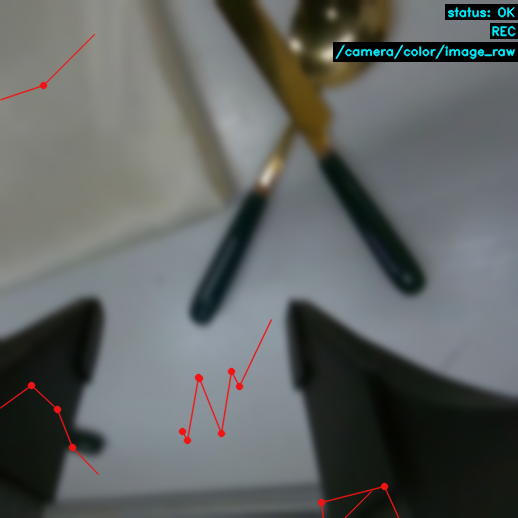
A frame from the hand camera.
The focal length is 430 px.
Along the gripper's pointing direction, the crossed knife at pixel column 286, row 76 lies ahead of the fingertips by 109 millimeters.
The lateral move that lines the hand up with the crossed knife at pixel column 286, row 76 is 41 millimeters right.
